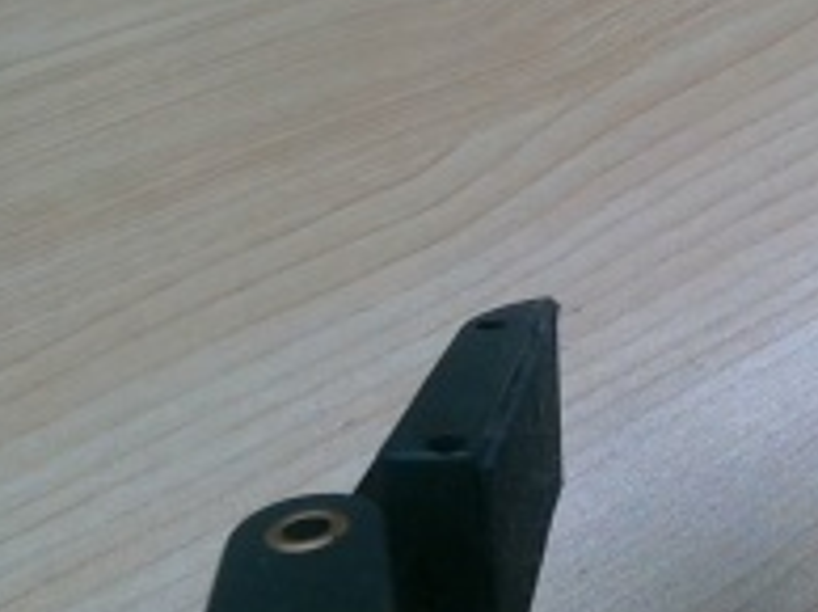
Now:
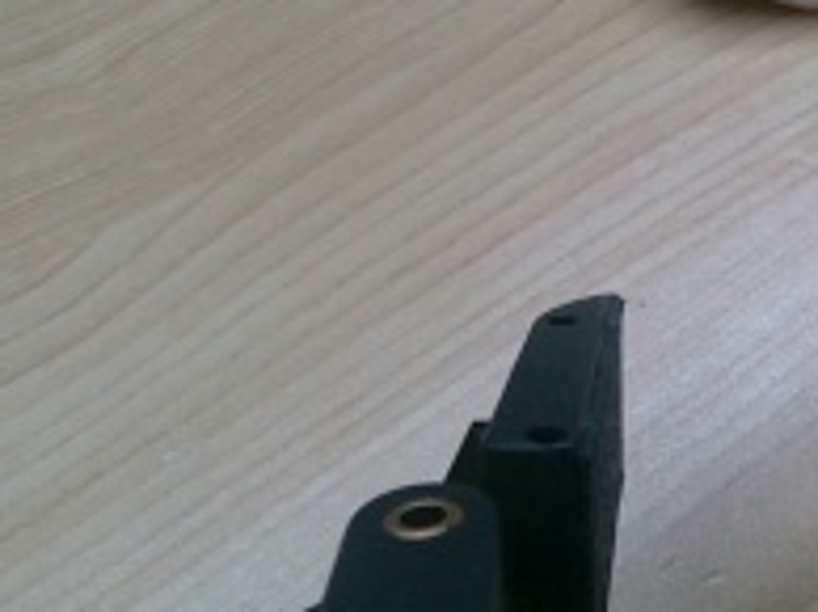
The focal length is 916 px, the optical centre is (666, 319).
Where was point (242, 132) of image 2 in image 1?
[596, 59]
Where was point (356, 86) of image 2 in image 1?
[705, 27]
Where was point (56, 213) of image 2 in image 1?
[423, 115]
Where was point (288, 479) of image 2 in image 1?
[666, 384]
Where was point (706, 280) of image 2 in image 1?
out of view
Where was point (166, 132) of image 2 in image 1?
[522, 52]
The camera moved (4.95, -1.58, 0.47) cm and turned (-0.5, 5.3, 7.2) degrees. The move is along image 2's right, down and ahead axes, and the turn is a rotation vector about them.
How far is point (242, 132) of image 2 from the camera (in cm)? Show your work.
In image 1: (596, 59)
Lens distortion: small
Corrected for the turn = (596, 59) rotated by (0.5, -5.3, -7.2) degrees = (477, 63)
Parallax in x = 477 - 242 = 235 px
Pixels from centre = 477 - 666 = -189 px
Depth = (focal length * move right - pixels from centre * move ahead) / parallax = (916 * 4.95 - (-189) * 0.47) / 235 = (4534.2 - (-88.83)) / 235 = 4623.03 / 235 = 19.7 cm
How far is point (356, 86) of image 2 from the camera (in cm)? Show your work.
In image 1: (705, 27)
Lens distortion: small
Corrected for the turn = (705, 27) rotated by (0.5, -5.3, -7.2) degrees = (583, 20)
Parallax in x = 583 - 356 = 227 px
Pixels from centre = 583 - 666 = -83 px
Depth = (focal length * move right - pixels from centre * move ahead) / parallax = (916 * 4.95 - (-83) * 0.47) / 227 = (4534.2 - (-39.01)) / 227 = 4573.21 / 227 = 20.1 cm
